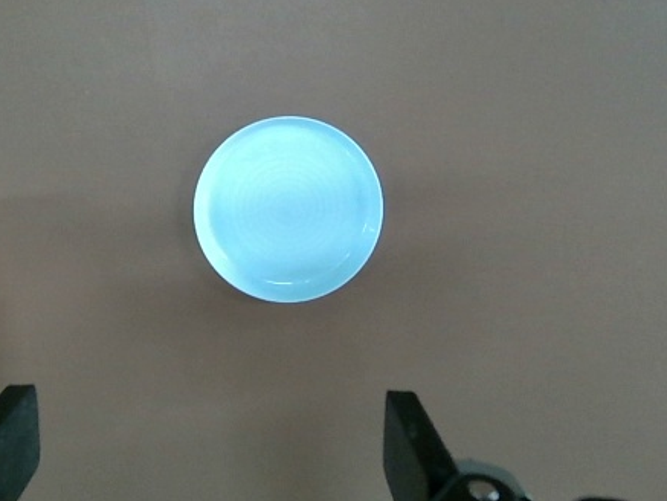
Question: Which way is the light blue plate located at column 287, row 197 from the gripper, left or right? Return JSON.
Answer: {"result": "right"}

Question: How deep is the light blue plate relative to the fingertips, in the gripper's pointing direction (millimetres)? No need to be exact. Return JSON.
Answer: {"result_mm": 425}

